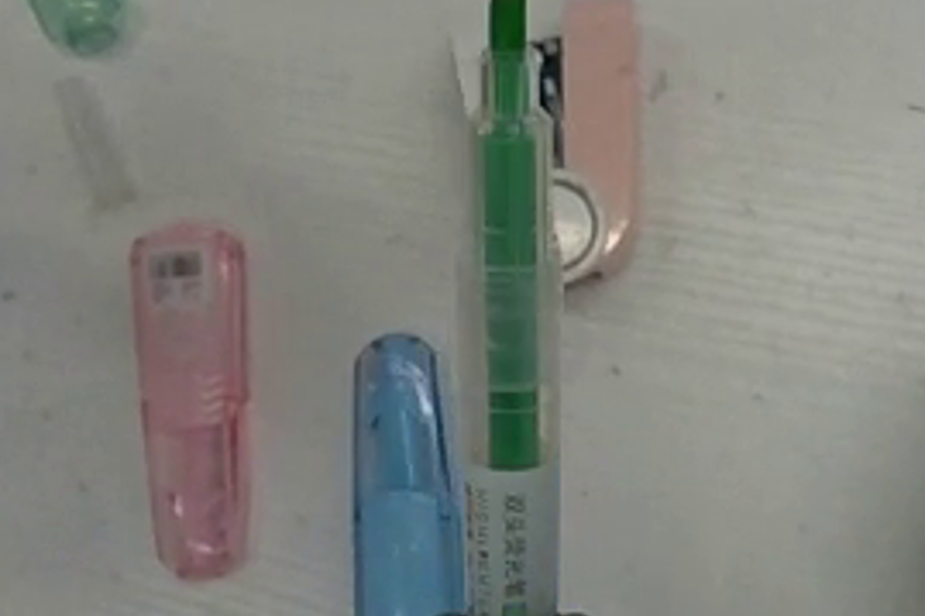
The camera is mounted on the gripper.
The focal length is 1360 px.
What distance is the pink case at pixel (187, 266) from the camera at, in mm? Just the number.
Answer: 321
Work out how long the pink case at pixel (187, 266) is. In mm, please. Just the number.
Answer: 85
How wide does the hand have to open to take the pink case at pixel (187, 266), in mm? Just the number.
Answer: 26
